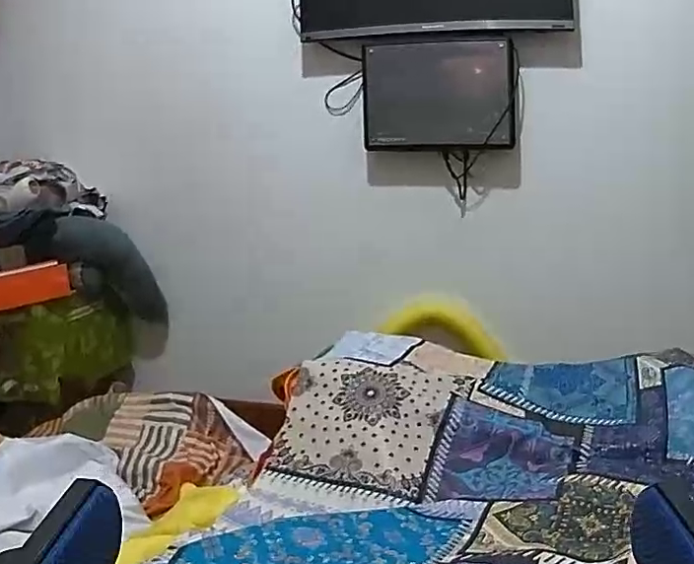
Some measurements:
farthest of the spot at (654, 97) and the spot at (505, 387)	spot at (654, 97)
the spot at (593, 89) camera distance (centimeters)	144
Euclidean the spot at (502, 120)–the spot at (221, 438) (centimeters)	101
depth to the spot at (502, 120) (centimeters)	146
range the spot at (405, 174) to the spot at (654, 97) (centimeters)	71
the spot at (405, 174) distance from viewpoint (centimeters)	164
